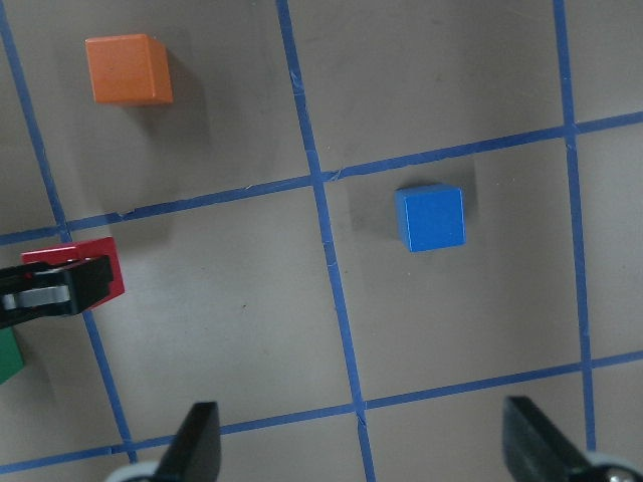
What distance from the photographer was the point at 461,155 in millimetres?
427

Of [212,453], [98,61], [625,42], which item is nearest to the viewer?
[212,453]

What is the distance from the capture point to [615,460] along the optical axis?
49.4cm

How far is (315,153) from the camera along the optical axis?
1.395 feet

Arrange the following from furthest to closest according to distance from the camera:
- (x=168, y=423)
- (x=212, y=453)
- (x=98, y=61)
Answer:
(x=168, y=423), (x=98, y=61), (x=212, y=453)

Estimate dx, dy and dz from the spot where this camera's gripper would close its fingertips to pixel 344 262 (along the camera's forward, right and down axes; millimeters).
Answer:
(287, 8, -37)

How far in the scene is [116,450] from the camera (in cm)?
48.7

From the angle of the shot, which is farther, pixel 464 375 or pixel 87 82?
pixel 464 375

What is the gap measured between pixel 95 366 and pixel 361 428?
276mm

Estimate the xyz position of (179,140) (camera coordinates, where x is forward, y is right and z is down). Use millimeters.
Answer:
(421, -130, -91)

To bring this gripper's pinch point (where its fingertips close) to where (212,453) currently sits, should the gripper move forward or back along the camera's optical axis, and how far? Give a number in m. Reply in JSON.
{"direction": "back", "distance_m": 0.023}

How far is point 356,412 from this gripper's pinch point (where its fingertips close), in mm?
342

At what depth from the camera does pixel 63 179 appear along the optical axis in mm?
428

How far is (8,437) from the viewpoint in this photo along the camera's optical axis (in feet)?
1.584

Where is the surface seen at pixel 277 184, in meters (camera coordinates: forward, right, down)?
(0.431, -0.042, -0.052)

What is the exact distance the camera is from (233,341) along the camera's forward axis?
1.518 feet

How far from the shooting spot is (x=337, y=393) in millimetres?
476

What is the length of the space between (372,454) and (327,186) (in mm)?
286

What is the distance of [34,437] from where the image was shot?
1.585ft

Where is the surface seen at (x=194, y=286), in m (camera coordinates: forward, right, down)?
(0.450, -0.124, 0.044)

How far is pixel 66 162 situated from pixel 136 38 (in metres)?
0.140

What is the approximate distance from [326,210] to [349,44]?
14.7 centimetres

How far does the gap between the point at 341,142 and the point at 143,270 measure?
22.3 cm

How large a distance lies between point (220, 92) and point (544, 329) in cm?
38.3

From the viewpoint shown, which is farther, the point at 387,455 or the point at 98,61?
the point at 387,455

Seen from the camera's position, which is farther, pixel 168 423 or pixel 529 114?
pixel 168 423

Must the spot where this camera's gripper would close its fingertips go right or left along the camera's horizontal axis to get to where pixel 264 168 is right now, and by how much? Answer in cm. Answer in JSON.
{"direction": "left", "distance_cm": 6.6}
